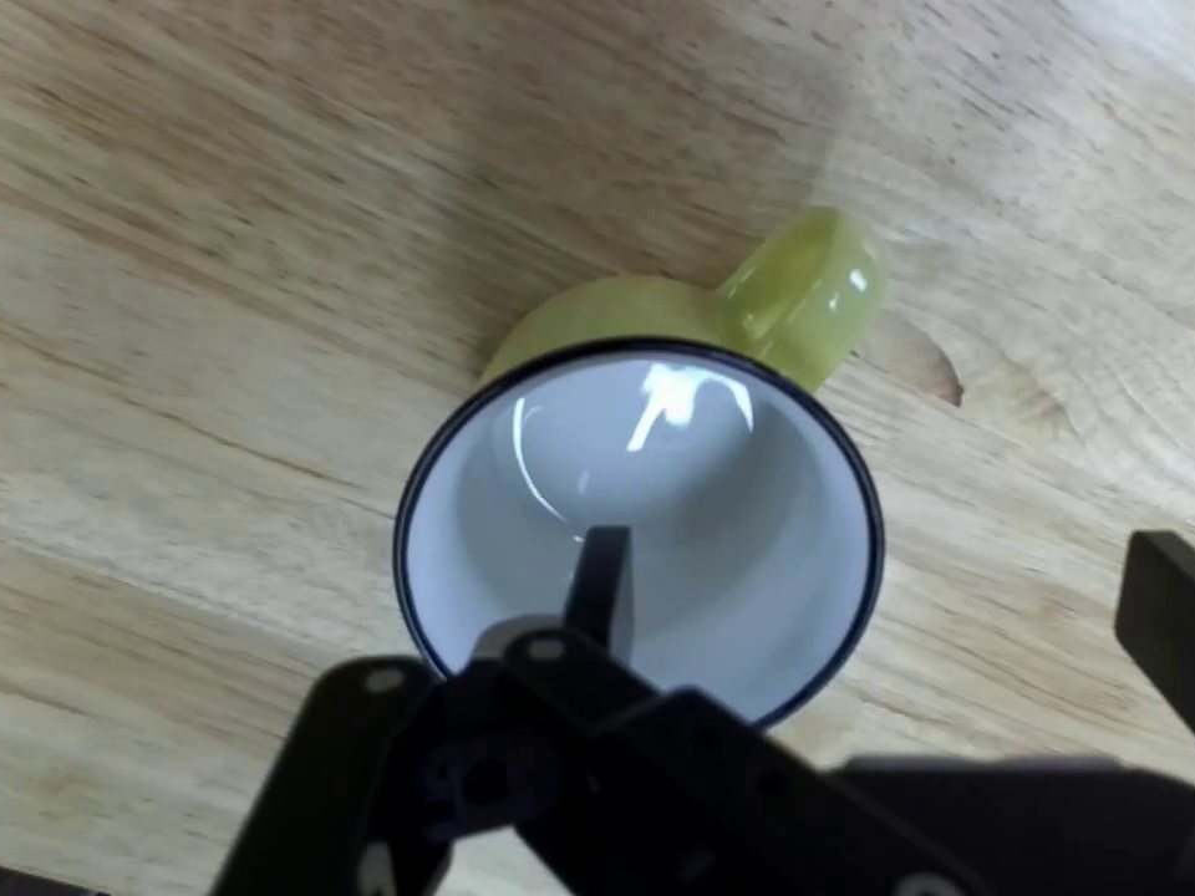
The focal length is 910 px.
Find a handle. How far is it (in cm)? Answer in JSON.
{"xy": [802, 294], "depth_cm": 20.7}
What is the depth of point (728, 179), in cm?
23.7
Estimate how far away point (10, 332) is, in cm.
23.5
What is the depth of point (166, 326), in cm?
23.7
